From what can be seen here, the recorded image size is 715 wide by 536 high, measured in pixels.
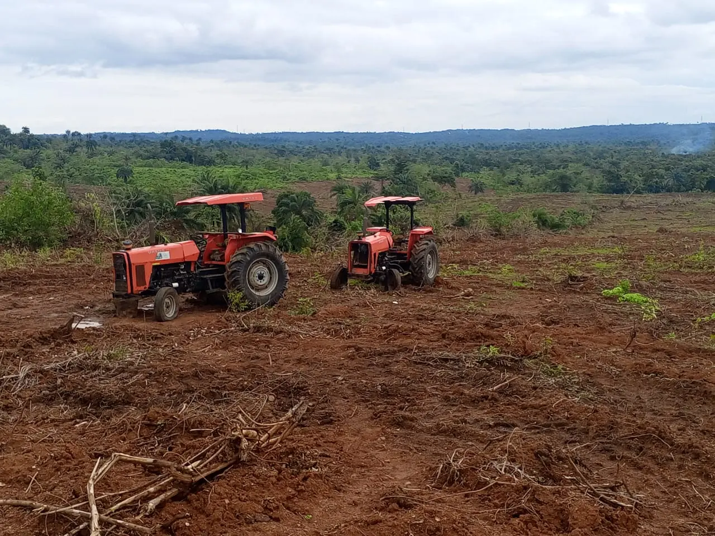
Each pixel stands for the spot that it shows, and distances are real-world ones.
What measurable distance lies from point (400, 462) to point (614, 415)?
7.09 ft

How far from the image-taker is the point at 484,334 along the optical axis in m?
8.73

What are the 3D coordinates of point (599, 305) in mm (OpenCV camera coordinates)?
(3917, 611, 11031)

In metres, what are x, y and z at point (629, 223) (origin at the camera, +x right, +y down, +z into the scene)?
(10.36, -1.71, 25.88)

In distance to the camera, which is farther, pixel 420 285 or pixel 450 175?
pixel 450 175

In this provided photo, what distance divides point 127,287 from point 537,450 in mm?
6611

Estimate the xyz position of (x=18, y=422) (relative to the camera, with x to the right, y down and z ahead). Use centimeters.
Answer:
(-301, 138, 604)

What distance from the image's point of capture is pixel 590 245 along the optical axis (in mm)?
19281

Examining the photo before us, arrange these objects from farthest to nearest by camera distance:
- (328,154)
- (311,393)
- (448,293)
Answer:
1. (328,154)
2. (448,293)
3. (311,393)

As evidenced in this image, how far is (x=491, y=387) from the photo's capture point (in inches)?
271

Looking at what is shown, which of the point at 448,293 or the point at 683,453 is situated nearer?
the point at 683,453

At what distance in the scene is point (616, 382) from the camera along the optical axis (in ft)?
23.5

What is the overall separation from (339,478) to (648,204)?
31.2m

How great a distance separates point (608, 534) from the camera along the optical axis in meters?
4.28

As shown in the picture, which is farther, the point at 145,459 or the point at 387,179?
the point at 387,179

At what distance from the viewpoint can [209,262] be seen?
425 inches

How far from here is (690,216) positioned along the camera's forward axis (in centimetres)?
2716

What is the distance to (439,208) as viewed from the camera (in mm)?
27109

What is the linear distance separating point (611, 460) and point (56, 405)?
5.00 m

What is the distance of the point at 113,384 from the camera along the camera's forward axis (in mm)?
6871

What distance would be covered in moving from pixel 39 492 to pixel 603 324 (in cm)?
762

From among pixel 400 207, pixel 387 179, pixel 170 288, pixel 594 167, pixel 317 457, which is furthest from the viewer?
pixel 594 167

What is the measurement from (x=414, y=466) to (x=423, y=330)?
407cm
